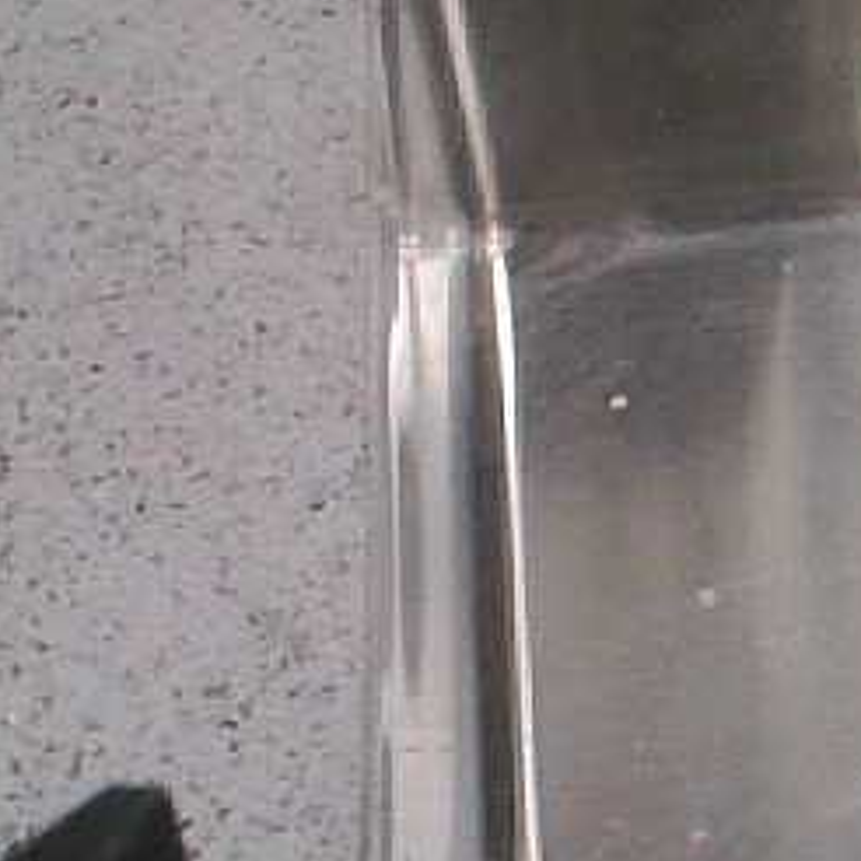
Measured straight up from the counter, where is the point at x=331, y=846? Roughly 0.000 m.
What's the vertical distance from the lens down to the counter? Roughly 0.257 m.
